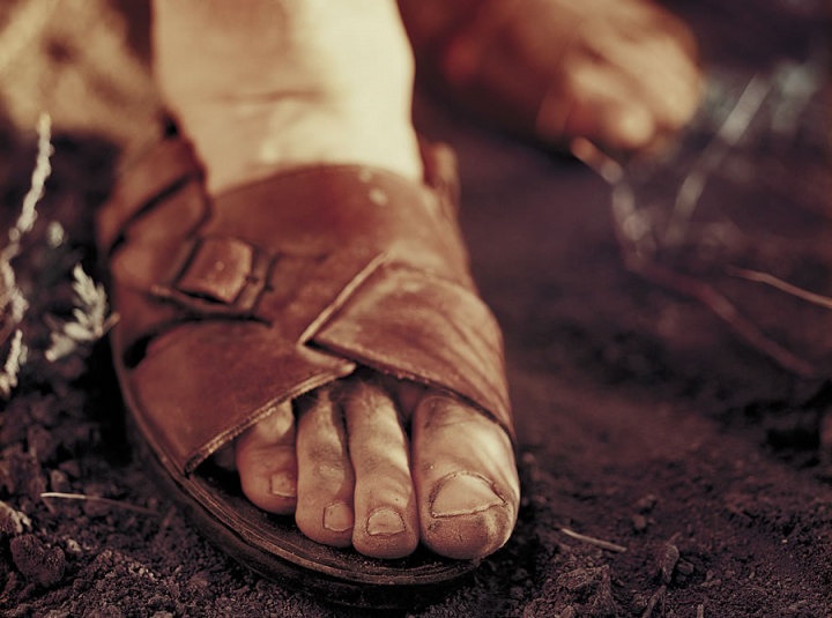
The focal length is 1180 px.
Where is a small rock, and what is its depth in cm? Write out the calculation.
Location: (37, 560)
Edges: (12, 541), (60, 578)
Apparent size = sqrt((60 - 12)^2 + (578 - 541)^2) = 61 px
Actual size ≈ 1.5 cm
Depth = focal length * actual size / apparent size = 1180 * 1.5 / 61 = 29.0 cm
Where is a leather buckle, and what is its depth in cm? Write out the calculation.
Location: (220, 277)
Edges: (155, 293), (269, 262)
Apparent size = sqrt((269 - 155)^2 + (293 - 262)^2) = 118 px
Actual size ≈ 3.2 cm
Depth = focal length * actual size / apparent size = 1180 * 3.2 / 118 = 32.0 cm
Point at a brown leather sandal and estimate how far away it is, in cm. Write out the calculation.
Location: (288, 333)
Edges: (180, 139), (364, 603)
Apparent size = sqrt((364 - 180)^2 + (603 - 139)^2) = 499 px
Actual size ≈ 13.2 cm
Depth = focal length * actual size / apparent size = 1180 * 13.2 / 499 = 31.2 cm
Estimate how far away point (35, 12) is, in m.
0.44
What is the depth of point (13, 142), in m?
0.44
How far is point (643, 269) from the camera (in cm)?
44.8
